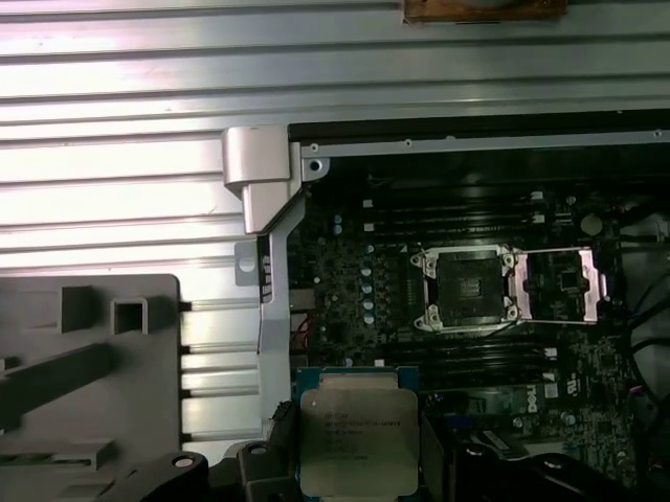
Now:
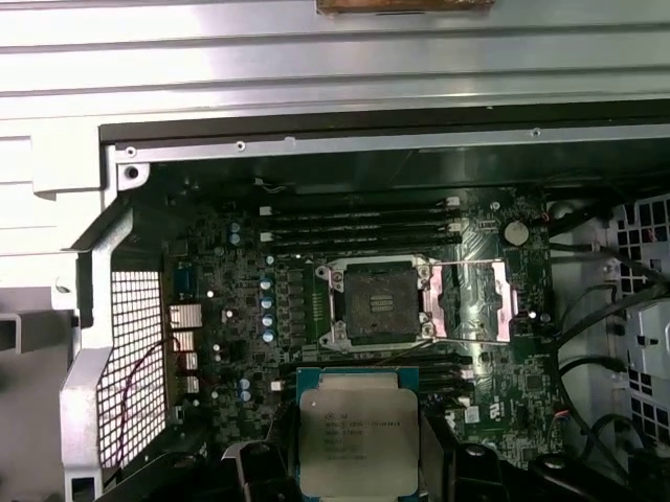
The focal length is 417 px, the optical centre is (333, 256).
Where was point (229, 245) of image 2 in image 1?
[331, 235]
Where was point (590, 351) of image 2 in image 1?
[656, 333]
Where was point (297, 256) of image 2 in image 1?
[393, 246]
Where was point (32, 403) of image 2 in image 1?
[145, 381]
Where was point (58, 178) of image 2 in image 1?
[251, 170]
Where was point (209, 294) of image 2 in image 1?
[316, 280]
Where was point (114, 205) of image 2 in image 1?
[297, 194]
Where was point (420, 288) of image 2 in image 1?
[504, 274]
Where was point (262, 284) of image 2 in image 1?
[362, 271]
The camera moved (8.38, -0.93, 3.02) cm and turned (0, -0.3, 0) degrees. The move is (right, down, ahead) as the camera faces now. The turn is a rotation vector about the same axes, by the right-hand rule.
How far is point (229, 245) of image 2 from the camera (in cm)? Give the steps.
Match in image 1: (331, 235)
Lens distortion: small
Corrected for the turn = (331, 235) rotated by (0, 0.3, 0) degrees = (333, 235)
Disparity in x = 333 − 229 = 104 px
Pixels from centre = 333 − 333 = 0 px
Depth = (focal length × move right − pixels from centre × move ahead) / disparity = (417 × 8.38 − 0 × 3.02) / 104 = (3494.46 − 0) / 104 = 3494.46 / 104 = 33.6 cm
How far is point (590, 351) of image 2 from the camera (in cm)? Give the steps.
Match in image 1: (656, 333)
Lens distortion: small
Corrected for the turn = (656, 333) rotated by (0, 0.3, 0) degrees = (660, 333)
Disparity in x = 660 − 590 = 70 px
Pixels from centre = 660 − 333 = 327 px
Depth = (focal length × move right − pixels from centre × move ahead) / disparity = (417 × 8.38 − 327 × 3.02) / 70 = (3494.46 − 987.54) / 70 = 2506.92 / 70 = 35.8 cm
